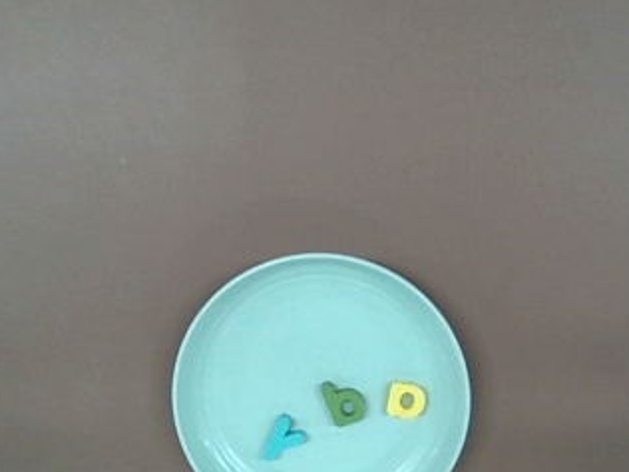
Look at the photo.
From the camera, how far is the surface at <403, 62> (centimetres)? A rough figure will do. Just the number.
50
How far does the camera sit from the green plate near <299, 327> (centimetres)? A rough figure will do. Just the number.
52
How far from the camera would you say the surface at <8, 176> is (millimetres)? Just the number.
536
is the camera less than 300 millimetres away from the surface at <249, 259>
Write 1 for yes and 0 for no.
0
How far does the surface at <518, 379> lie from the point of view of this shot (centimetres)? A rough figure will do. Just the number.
51
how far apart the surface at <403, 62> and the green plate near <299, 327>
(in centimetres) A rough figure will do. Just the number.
19
